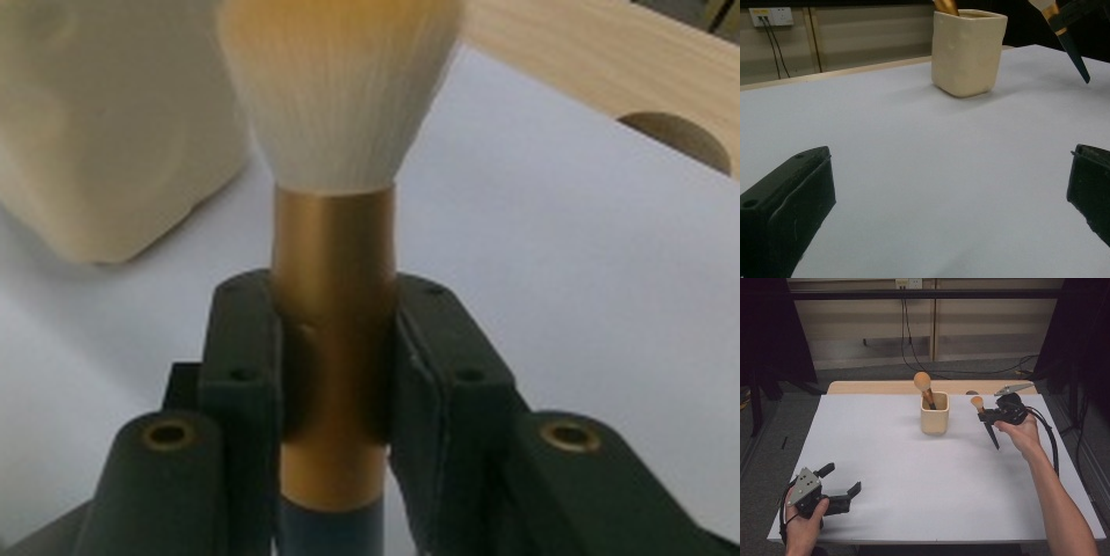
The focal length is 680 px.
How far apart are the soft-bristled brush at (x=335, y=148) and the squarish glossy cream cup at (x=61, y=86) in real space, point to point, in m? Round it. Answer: 0.10
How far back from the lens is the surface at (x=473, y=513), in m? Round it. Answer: 0.08
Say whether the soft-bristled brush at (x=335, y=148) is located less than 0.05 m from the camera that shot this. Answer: no
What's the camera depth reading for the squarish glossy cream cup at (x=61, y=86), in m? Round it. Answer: 0.15
